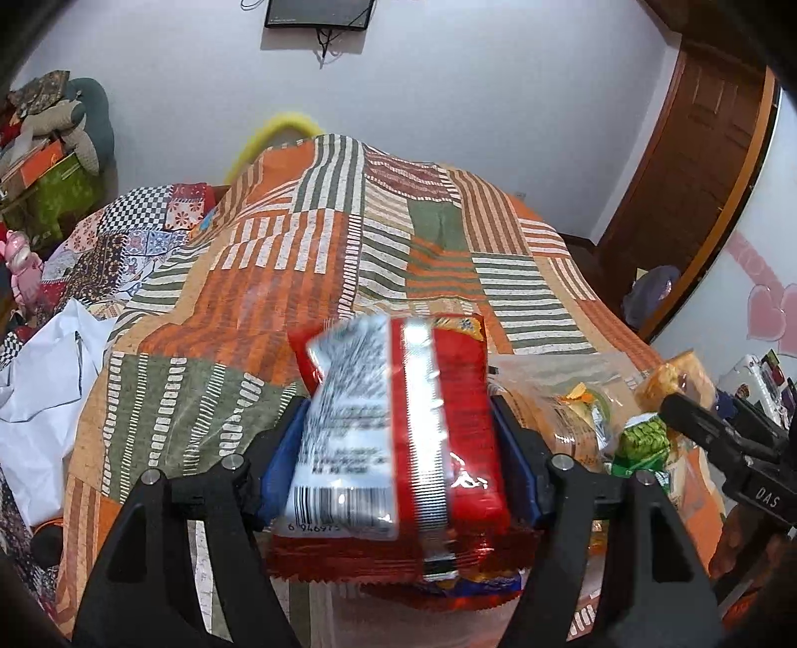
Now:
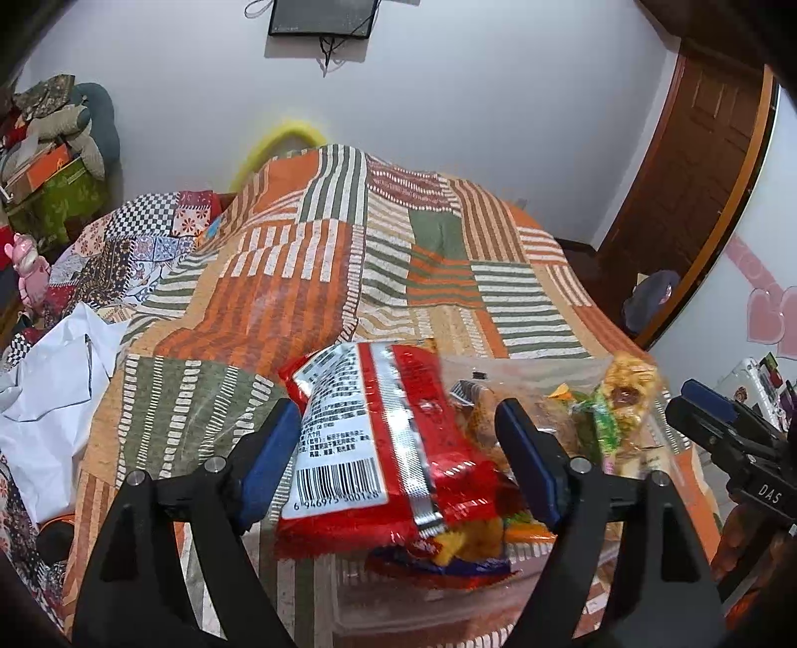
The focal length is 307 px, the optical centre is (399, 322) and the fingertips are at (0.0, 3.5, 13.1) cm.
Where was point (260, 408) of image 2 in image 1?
[249, 410]
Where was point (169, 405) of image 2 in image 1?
[154, 406]
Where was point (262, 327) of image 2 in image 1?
[253, 322]
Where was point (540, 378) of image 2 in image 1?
[547, 375]
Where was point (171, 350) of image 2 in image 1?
[156, 347]
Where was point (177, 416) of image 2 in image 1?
[162, 418]
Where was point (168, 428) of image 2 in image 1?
[153, 431]
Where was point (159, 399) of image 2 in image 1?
[144, 399]
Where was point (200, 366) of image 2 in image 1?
[186, 363]
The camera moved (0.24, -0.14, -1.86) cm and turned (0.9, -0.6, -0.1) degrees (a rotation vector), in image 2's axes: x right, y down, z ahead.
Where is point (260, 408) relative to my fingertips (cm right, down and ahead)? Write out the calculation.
Same point in image 1: (249, 410)
Lens distortion: too large to triangulate
Estimated depth ≈ 20.3 cm
Right of the camera ≈ -10.3 cm
Down from the camera ≈ 6.4 cm
From the fingertips = (right, down, depth) - fingertips = (-10.3, 6.4, 20.3) - (0.0, 3.5, 13.1) = (-10.3, 2.9, 7.2) cm
If I closed now, would that point be between the fingertips? no
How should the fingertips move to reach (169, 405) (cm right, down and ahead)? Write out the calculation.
Same point in image 1: (154, 406)
Lens distortion: too large to triangulate
Estimated depth ≈ 18.3 cm
Right of the camera ≈ -18.0 cm
Down from the camera ≈ 6.5 cm
From the fingertips = (right, down, depth) - fingertips = (-18.0, 6.5, 18.3) - (0.0, 3.5, 13.1) = (-18.0, 3.0, 5.2) cm
If I closed now, would that point be between the fingertips? no
